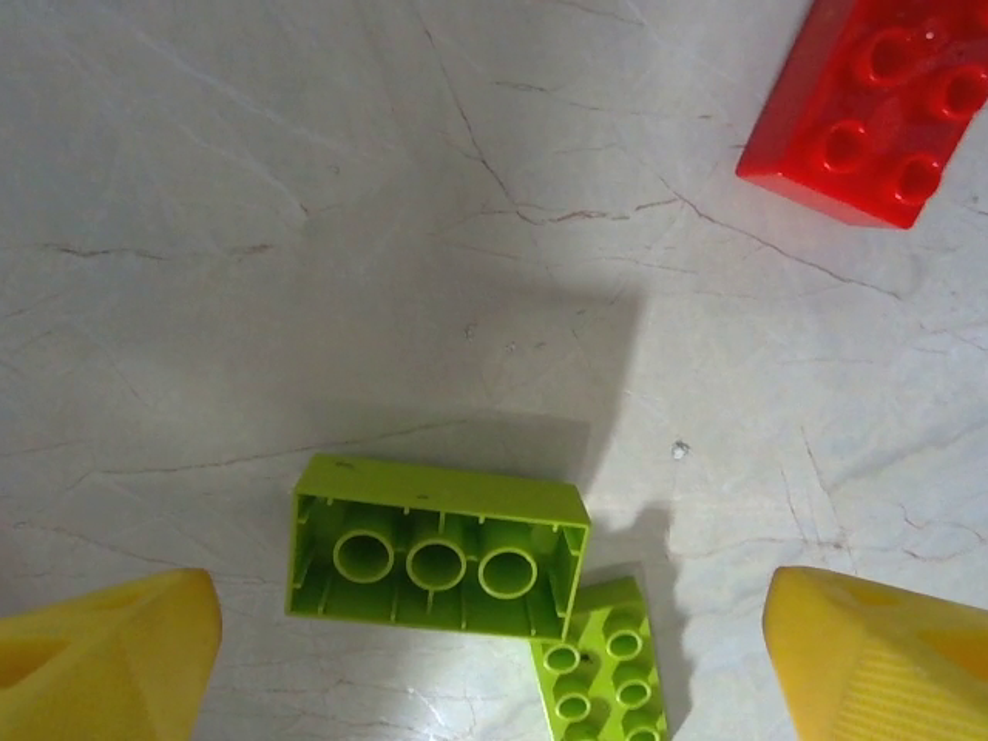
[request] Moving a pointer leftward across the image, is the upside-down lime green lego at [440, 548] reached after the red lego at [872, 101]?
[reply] Yes.
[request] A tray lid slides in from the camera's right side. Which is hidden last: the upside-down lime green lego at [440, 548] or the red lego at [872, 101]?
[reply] The upside-down lime green lego.
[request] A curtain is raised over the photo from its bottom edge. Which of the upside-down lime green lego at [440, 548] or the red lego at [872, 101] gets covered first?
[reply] The upside-down lime green lego.
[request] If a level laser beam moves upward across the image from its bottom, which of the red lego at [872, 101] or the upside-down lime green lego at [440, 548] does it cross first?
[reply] The upside-down lime green lego.
